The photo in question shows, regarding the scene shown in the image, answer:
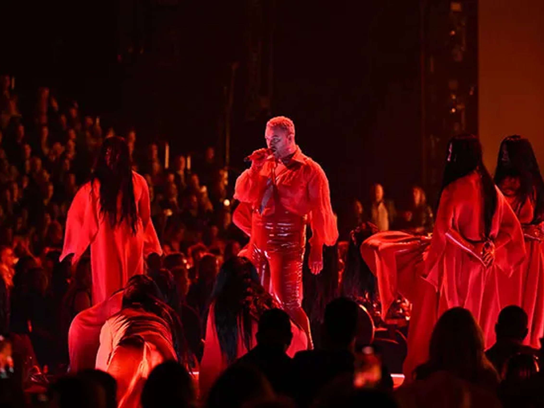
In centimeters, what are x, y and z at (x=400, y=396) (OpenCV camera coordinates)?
(46, 70, 923)

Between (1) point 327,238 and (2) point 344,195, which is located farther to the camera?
(2) point 344,195

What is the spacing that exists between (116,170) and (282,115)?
23.0 metres

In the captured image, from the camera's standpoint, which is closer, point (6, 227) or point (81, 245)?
point (81, 245)

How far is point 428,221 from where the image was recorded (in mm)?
39397

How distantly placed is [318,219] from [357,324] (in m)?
7.49

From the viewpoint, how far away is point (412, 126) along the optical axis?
138 feet

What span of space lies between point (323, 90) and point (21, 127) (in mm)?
10119

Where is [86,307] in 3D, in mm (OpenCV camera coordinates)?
(-1508, 845, 20836)

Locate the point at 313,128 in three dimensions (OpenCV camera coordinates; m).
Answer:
(0.69, -1.26, 42.70)

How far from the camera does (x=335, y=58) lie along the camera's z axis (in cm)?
4273

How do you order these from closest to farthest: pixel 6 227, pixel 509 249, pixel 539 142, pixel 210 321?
pixel 210 321 < pixel 509 249 < pixel 6 227 < pixel 539 142

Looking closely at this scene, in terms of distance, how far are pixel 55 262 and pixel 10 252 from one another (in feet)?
11.3

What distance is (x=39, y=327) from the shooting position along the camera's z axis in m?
21.2

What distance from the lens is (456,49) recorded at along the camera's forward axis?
40206mm

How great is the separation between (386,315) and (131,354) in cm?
611

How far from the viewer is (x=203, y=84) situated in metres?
43.6

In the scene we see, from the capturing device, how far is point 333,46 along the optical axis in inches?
1683

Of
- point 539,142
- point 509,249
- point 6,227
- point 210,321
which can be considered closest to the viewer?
point 210,321

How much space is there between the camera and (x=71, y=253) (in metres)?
21.7

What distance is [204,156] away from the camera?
42.6m

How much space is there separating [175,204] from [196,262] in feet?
35.0

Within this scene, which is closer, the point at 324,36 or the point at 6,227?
the point at 6,227
